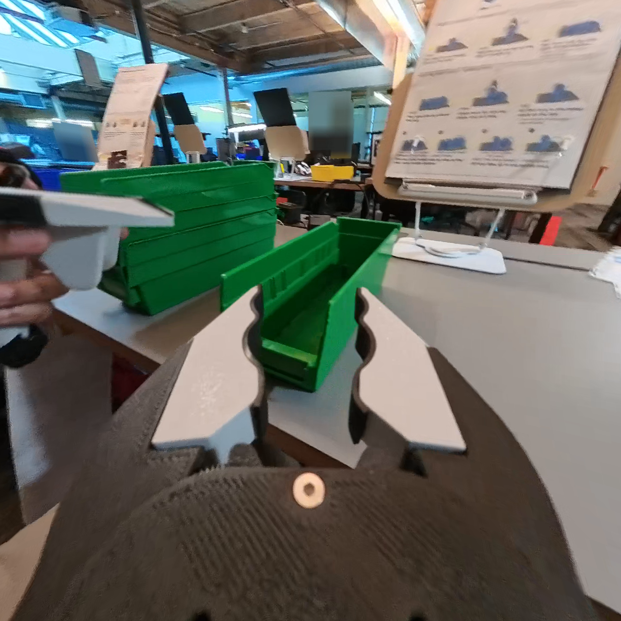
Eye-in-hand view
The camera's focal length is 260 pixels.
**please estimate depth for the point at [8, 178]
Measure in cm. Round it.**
25

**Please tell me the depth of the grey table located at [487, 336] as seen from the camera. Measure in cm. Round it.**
32

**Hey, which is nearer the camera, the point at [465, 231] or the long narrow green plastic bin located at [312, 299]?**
long narrow green plastic bin located at [312, 299]

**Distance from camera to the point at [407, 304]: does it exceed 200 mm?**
Yes.

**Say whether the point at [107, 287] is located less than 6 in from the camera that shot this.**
No.

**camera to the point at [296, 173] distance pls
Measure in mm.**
2432

